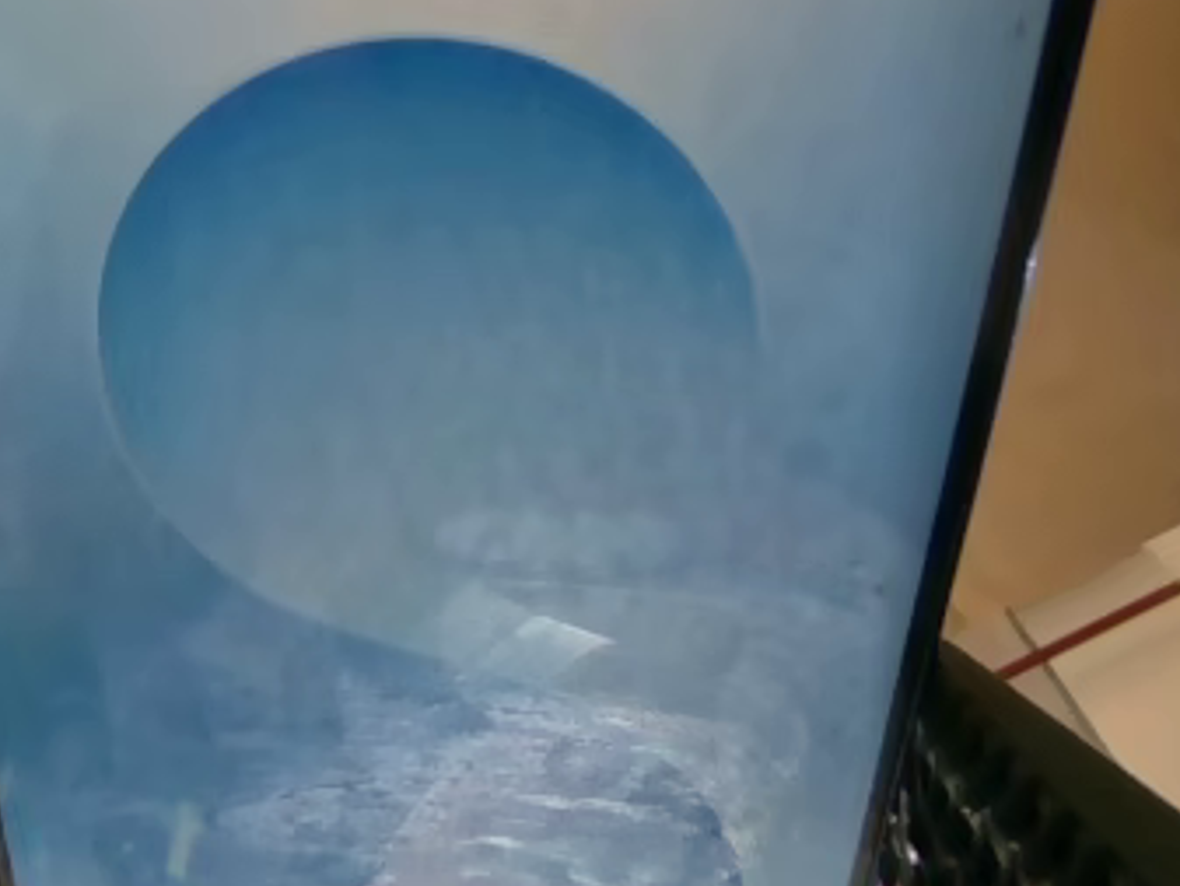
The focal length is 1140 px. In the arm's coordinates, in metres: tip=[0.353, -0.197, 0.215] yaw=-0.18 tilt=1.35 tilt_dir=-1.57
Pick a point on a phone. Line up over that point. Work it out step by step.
Phone: pixel (453, 19)
Going straight down, the gripper lands at: (432, 698)
Error right in the picture ≈ 0.035 m
Error up in the picture ≈ 0.015 m
Picture right, in the arm's axes = (cos(yaw), sin(yaw)) = (cos(-0.18), sin(-0.18)) = (0.984, -0.179)
Picture up, in the arm's axes = (-sin(yaw), cos(yaw)) = (0.179, 0.984)
Move = error right × picture right + error up × picture up = 0.035 × (0.984, -0.179) + 0.015 × (0.179, 0.984) = (0.037, 0.008) m
Target = tip + move = (0.353, -0.197) + (0.037, 0.008) = (0.390, -0.189) m
Length of the move = √(0.037² + 0.008²) = 0.038 m
Lined up already (within 0.02 m)? 0.038 ≥ 0.02, so no
